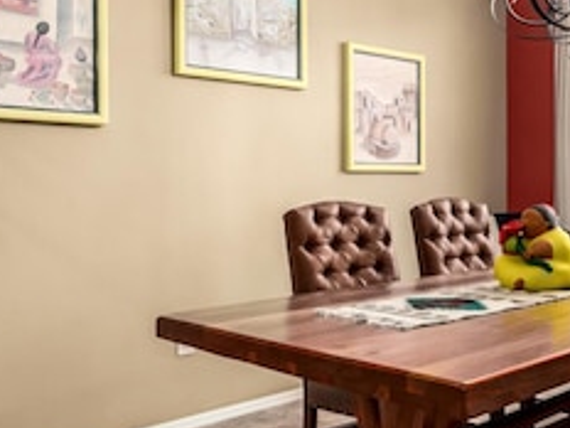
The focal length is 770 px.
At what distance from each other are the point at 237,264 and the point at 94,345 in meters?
0.72

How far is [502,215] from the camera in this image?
481 cm

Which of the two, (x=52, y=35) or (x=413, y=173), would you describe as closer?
(x=52, y=35)

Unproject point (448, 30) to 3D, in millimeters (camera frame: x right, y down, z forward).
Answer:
(1007, -1133, 4644)

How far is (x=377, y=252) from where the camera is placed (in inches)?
115

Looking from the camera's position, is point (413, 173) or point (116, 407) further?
point (413, 173)

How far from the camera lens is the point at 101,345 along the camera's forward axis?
11.2ft

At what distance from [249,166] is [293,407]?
1.18 meters

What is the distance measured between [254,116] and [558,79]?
6.56ft

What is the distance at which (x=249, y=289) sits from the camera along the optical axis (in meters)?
3.84

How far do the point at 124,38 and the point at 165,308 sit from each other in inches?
45.6

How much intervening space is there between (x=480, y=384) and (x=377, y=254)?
5.33 feet

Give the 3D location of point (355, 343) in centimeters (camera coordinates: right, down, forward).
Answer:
(15, 27, 165)

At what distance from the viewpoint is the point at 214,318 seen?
204 centimetres

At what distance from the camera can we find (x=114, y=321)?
3.44 m

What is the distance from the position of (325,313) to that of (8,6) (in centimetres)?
181

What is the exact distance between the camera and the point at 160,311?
3.58 metres

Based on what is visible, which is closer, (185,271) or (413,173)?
(185,271)

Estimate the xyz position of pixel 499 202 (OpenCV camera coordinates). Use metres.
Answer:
(1.44, -0.07, 5.00)

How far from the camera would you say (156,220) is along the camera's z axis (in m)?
3.53

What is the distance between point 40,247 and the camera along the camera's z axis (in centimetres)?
325
